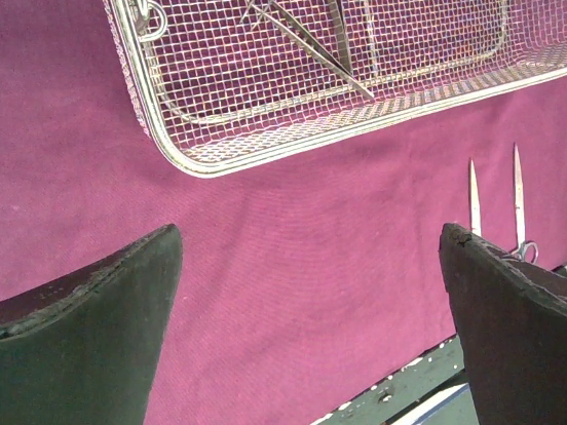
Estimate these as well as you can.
the scissors at (528, 245) offset from gripper (L/R) ... right 8.8 inches
left/right shift for the cloth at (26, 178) ... left 5.7 inches
